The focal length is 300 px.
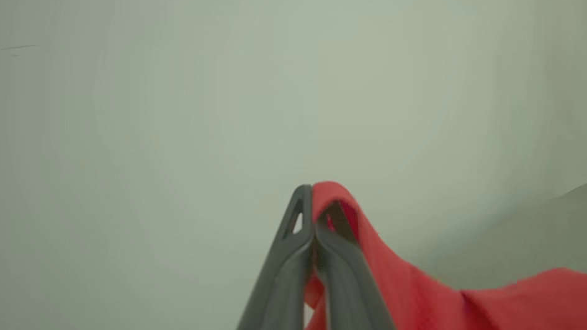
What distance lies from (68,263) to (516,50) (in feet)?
4.593

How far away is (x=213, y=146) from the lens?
0.657 m

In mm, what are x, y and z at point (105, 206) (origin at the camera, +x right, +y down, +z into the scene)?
(-356, 79, 592)

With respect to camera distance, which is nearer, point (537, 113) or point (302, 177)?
point (302, 177)

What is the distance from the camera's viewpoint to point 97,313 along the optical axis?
23.31 inches

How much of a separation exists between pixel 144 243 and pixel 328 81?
1.768ft

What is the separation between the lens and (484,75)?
0.936 m

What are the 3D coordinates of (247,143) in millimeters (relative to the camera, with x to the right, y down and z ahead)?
(-101, -47, 684)

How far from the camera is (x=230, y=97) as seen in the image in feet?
2.161

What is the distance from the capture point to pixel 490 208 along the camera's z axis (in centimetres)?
102.0

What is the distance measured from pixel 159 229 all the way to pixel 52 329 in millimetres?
258

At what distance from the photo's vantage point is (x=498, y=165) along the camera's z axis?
101.5cm

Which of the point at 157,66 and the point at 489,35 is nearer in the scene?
the point at 157,66

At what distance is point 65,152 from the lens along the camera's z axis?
56.2 cm

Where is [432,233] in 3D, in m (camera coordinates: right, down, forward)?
(0.441, 0.219, 0.922)

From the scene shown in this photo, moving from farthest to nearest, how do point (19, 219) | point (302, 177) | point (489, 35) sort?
point (489, 35), point (302, 177), point (19, 219)

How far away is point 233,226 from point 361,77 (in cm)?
48.3

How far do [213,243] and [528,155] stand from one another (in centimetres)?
117.3

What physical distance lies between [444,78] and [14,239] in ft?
3.509

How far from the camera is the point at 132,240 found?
61.2 cm

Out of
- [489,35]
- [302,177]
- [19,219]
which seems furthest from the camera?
[489,35]

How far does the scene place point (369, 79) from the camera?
2.546 ft

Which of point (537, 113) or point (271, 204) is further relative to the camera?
point (537, 113)
